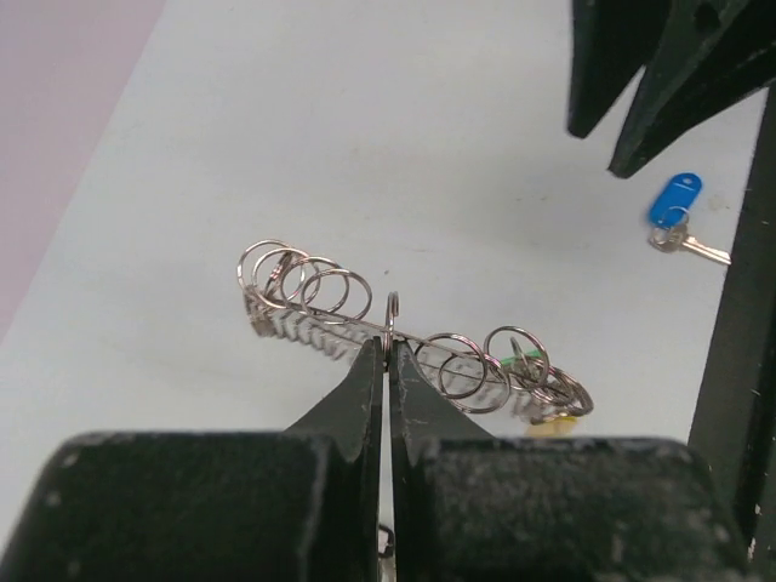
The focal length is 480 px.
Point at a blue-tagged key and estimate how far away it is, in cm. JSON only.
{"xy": [683, 188], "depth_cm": 34.8}
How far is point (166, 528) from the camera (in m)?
0.031
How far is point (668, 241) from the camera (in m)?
0.346
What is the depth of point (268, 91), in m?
0.536
